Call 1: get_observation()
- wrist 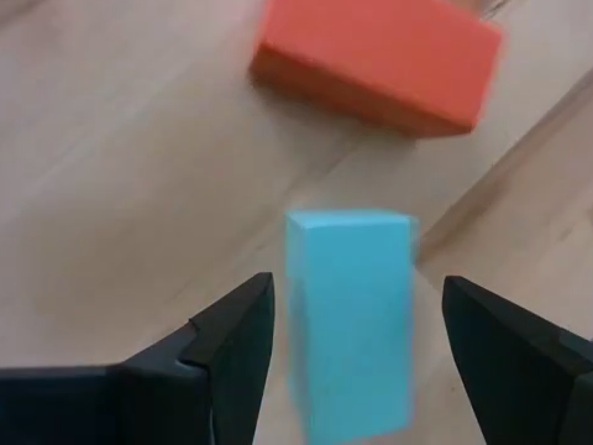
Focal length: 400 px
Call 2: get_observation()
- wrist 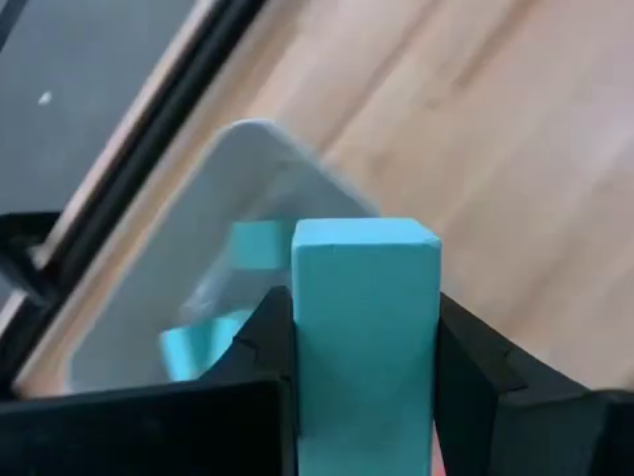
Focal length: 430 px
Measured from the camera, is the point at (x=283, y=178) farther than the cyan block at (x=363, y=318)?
yes
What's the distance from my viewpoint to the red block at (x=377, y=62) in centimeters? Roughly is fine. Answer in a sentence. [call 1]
It's about 10 centimeters away.
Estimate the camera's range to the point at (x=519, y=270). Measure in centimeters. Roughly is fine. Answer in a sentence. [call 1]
Its depth is about 15 centimeters.
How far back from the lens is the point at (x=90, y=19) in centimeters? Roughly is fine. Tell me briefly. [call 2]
About 140 centimeters from the camera.
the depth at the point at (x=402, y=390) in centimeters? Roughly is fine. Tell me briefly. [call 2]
Around 9 centimeters.
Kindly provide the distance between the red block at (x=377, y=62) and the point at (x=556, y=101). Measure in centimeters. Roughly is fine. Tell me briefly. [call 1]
9 centimeters or so.
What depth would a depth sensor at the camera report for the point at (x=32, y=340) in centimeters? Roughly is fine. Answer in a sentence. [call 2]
The point at (x=32, y=340) sits about 36 centimeters away.
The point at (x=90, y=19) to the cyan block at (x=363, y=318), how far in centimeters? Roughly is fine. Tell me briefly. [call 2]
Looks like 166 centimeters.
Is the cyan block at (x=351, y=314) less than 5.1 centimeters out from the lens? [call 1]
no
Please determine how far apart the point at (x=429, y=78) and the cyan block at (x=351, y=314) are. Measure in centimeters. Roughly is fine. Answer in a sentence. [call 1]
My estimate is 6 centimeters.
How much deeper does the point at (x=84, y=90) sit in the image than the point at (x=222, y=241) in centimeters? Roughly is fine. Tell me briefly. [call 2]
Estimated 113 centimeters.
